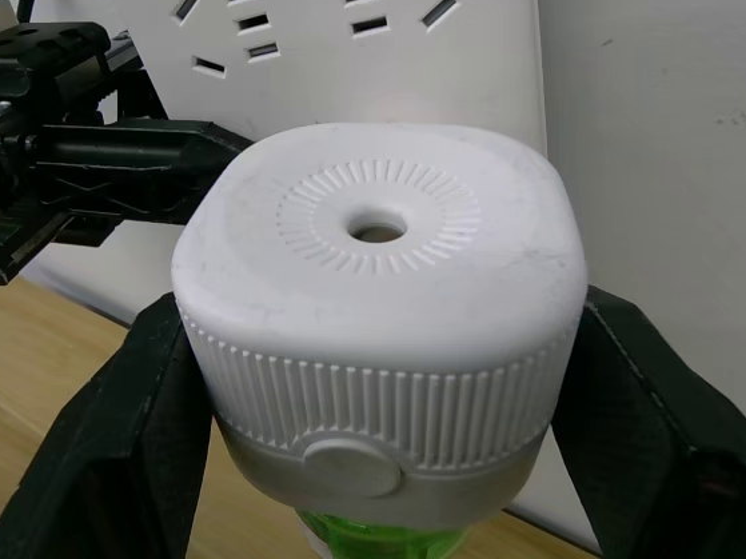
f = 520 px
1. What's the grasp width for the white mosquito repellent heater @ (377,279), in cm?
5.0 centimetres
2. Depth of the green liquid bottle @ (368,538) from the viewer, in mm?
87 millimetres
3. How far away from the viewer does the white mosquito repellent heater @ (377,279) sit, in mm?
66 millimetres
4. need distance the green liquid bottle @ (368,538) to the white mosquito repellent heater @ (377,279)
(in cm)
5.0 centimetres
